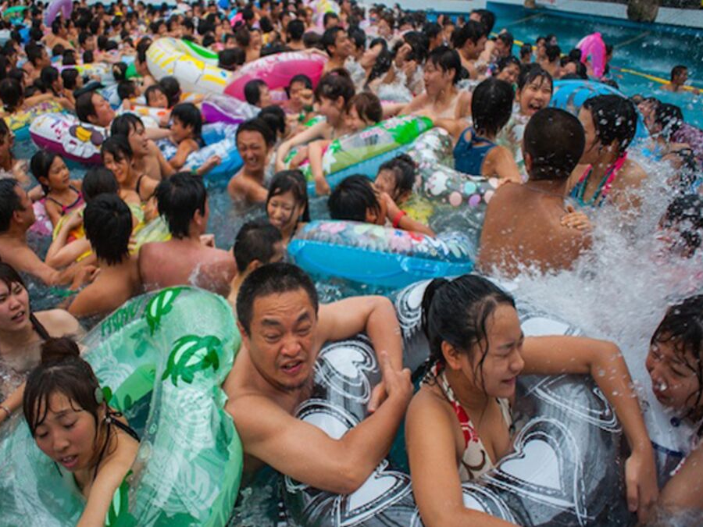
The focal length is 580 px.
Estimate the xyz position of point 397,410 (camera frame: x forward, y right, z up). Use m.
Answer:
(2.38, 0.18, -0.59)

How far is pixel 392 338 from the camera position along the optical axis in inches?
115

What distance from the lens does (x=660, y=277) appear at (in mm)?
3206

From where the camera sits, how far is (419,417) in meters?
2.21

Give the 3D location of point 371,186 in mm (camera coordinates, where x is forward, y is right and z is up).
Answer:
(4361, 144, 577)

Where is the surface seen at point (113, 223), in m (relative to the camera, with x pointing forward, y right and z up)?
(3.49, -1.47, 0.25)

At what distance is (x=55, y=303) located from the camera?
421 centimetres

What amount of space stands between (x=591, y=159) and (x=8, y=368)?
3.89 meters

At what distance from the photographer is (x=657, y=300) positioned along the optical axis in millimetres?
3037

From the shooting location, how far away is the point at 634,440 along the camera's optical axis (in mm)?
2329

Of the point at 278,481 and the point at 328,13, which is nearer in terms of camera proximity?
the point at 278,481

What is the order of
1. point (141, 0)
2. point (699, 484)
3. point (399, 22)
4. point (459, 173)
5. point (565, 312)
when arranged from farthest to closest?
point (141, 0)
point (399, 22)
point (459, 173)
point (565, 312)
point (699, 484)

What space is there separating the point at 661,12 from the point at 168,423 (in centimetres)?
1526

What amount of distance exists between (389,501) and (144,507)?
2.91 ft

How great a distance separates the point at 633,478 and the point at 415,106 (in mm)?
4701

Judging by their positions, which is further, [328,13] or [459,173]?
[328,13]

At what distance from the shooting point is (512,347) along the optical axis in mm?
2104

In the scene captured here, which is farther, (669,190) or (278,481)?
(669,190)

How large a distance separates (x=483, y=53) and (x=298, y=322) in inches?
327

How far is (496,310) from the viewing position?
6.83 ft

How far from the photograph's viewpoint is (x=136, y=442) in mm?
2408

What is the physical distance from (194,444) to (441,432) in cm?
93

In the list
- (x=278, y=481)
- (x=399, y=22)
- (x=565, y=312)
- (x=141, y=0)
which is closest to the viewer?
(x=278, y=481)
